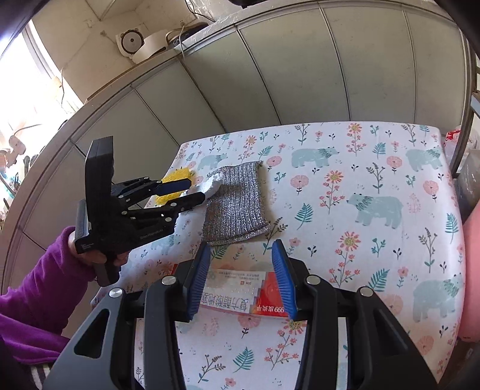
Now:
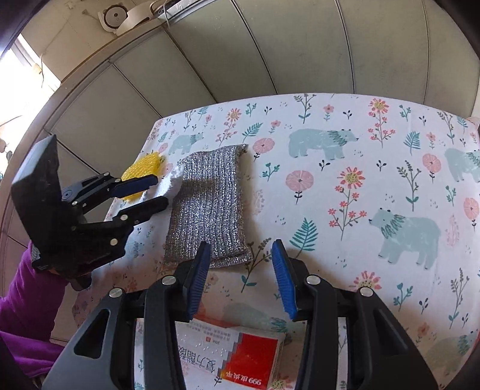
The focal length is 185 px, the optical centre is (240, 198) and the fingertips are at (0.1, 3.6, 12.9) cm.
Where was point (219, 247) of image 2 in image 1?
[247, 225]
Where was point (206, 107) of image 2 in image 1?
[228, 134]
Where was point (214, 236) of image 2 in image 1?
[243, 218]
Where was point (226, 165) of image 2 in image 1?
[249, 173]
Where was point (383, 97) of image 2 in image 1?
[358, 121]
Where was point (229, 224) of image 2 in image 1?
[253, 209]
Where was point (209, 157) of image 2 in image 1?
[235, 169]
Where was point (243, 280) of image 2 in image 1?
[264, 246]
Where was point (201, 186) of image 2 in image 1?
[230, 188]
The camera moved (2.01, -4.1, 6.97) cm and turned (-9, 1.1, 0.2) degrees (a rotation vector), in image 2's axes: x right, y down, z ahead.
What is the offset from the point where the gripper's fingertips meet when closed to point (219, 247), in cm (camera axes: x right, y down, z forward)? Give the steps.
Match in image 1: (247, 225)
Lens distortion: small
Without the rotation = (247, 225) rotated by (9, -1.1, -0.2) degrees = (243, 196)
Parallax in y = 196 − 247 = -51 px
Pixels from centre = 196 − 198 = -2 px
Depth = (focal length × move down − pixels from centre × move ahead) / parallax = (185 × (-4.1) − (-2) × 6.97) / (-51) = (-758.5 − (-13.94)) / (-51) = -744.56 / (-51) = 14.6 cm
Right of the camera = (x − centre x) × depth / focal length = (219 − 240) × 14.6 / 185 = -1.7 cm
Down from the camera = (y − centre y) × depth / focal length = (247 − 198) × 14.6 / 185 = 3.9 cm
Offset = (right, down, depth) − fingertips = (-1.7, 3.9, 14.6) − (0.1, 3.6, 12.9) = (-1.8, 0.3, 1.7) cm
Would the fingertips close on that exact spot? no
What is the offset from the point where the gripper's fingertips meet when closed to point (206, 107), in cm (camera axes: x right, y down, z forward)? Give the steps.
Match in image 1: (228, 134)
Lens distortion: too large to triangulate
Estimated depth ≈ 25.0 cm
Right of the camera ≈ -5.1 cm
Down from the camera ≈ -13.6 cm
Offset = (right, down, depth) − fingertips = (-5.1, -13.6, 25.0) − (0.1, 3.6, 12.9) = (-5.2, -17.2, 12.1) cm
Would the fingertips close on that exact spot? no
